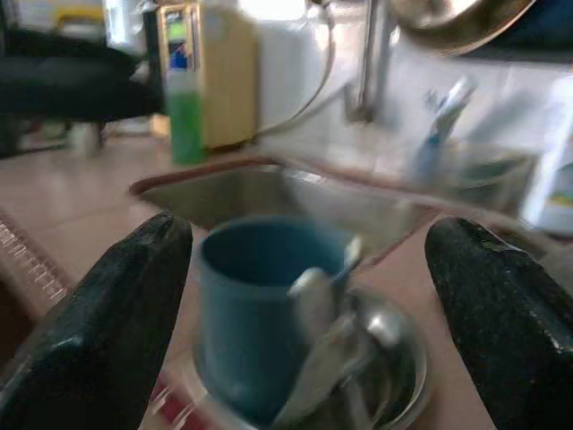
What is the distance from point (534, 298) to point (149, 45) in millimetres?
910

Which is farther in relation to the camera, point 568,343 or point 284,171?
point 284,171

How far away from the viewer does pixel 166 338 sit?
81mm

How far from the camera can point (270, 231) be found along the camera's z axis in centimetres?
22.1

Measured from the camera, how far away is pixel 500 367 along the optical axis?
6.9 cm

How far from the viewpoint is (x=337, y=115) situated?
0.726 metres

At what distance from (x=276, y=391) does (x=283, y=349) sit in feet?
0.083

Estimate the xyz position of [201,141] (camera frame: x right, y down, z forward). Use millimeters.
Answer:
(-164, -131, 694)

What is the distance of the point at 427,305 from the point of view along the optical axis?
0.987 feet

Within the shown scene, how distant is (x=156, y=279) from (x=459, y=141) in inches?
24.12

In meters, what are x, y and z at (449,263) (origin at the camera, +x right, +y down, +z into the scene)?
(0.040, 0.013, 0.088)

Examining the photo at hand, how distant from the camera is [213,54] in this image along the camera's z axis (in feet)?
2.309

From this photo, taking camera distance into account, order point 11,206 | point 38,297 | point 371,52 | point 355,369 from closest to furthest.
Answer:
1. point 355,369
2. point 38,297
3. point 11,206
4. point 371,52

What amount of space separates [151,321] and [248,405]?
0.128 m

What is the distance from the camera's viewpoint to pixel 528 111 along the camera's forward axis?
519 mm

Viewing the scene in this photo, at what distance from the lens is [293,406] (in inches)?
6.91

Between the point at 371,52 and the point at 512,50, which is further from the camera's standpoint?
the point at 371,52
